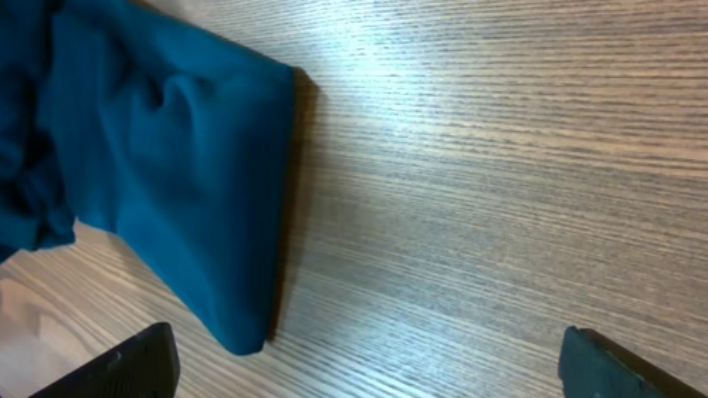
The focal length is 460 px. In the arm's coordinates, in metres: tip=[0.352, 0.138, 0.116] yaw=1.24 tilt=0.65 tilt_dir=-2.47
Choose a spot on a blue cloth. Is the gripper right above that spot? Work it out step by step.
Blue cloth: at (114, 115)
Going straight down, the gripper lands at: (535, 236)
Offset right in the image ≈ -0.288 m
Offset up in the image ≈ 0.057 m
Image right, in the arm's axes = (cos(yaw), sin(yaw)) = (cos(1.24), sin(1.24)) = (0.325, 0.946)
Image up, in the arm's axes = (-sin(yaw), cos(yaw)) = (-0.946, 0.325)
Move = offset right · image right + offset up · image up = -0.288 · (0.325, 0.946) + 0.057 · (-0.946, 0.325) = (-0.148, -0.254) m
New position = tip + move = (0.352, 0.138) + (-0.148, -0.254) = (0.204, -0.116) m
Length of the move = √((-0.148)² + (-0.254)²) = 0.294 m
Lined up (within 0.02 m)? 0.294 ≥ 0.02, so no
